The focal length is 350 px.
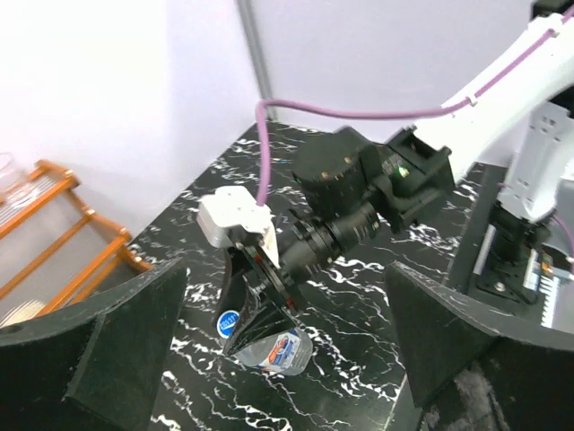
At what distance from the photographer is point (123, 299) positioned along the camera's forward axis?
0.10 metres

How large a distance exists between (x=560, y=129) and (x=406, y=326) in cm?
44.3

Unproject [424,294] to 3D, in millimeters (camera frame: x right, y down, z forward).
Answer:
(44, 25, 113)

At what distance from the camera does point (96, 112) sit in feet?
2.33

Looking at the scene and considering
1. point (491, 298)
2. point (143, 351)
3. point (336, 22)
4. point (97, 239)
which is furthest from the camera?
point (336, 22)

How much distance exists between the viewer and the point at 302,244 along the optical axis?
0.33 m

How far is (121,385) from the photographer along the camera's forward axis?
0.10 m

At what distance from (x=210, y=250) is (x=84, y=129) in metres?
0.36

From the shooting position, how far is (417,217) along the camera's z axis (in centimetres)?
33.8

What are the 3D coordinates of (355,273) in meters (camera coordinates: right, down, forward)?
(0.135, 0.110, 0.704)

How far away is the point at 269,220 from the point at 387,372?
430mm

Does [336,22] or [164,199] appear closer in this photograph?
[336,22]

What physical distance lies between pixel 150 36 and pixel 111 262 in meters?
0.52

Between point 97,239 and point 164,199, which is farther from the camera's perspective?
point 164,199

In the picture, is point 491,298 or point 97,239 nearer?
point 491,298

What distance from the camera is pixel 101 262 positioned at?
638 millimetres

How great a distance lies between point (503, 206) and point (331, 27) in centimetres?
59.8

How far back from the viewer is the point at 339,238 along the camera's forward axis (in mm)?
332

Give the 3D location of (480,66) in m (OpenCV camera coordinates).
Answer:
(0.417, -0.330, 0.751)

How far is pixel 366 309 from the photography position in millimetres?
649

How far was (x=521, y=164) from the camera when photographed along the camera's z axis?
502 mm

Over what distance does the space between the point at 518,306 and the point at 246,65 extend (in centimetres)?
92.3

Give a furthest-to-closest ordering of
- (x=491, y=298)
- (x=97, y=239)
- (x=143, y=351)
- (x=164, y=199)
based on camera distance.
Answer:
(x=164, y=199)
(x=97, y=239)
(x=491, y=298)
(x=143, y=351)
